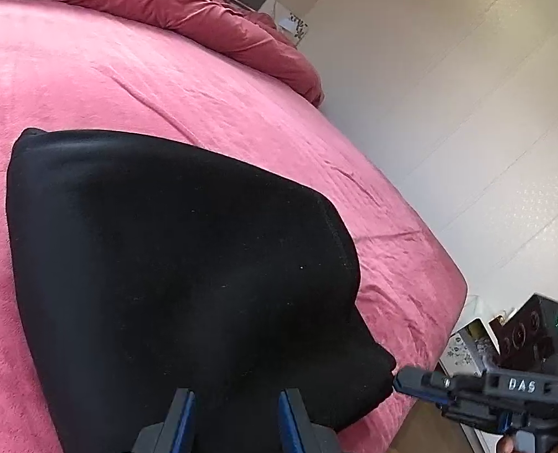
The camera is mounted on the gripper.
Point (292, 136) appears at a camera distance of 800 millimeters.
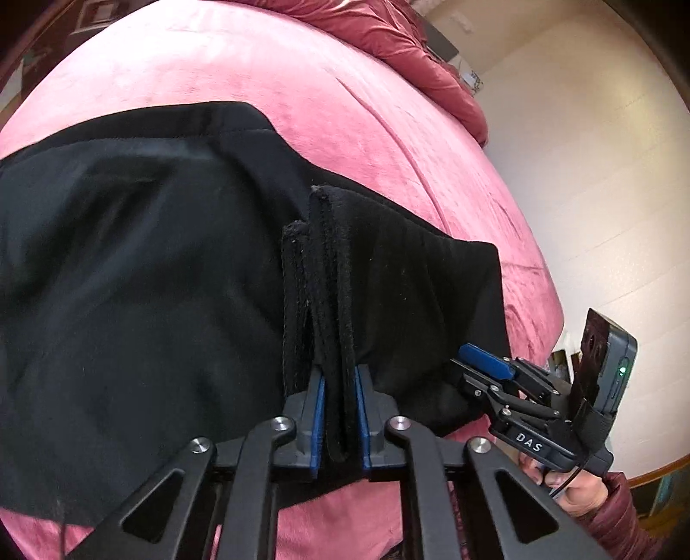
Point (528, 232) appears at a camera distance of 871 millimeters.
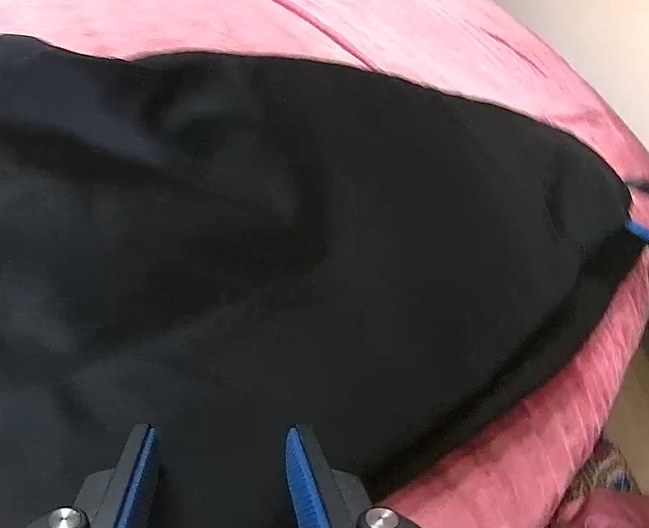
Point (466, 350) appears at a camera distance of 194 millimeters.
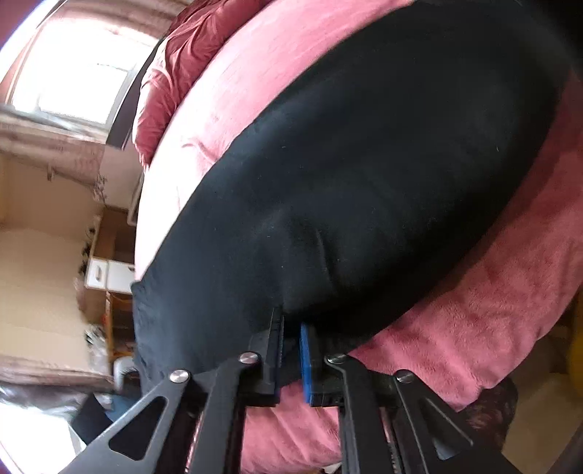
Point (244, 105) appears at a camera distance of 321 millimeters.
